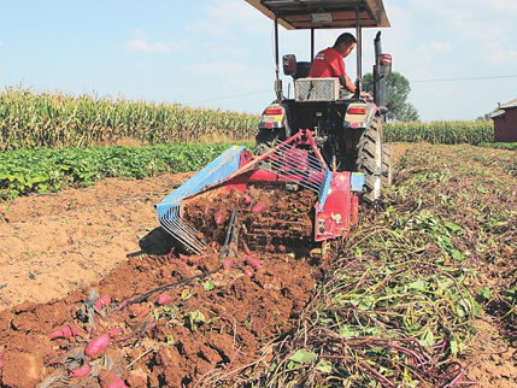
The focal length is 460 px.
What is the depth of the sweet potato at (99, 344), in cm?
266.3
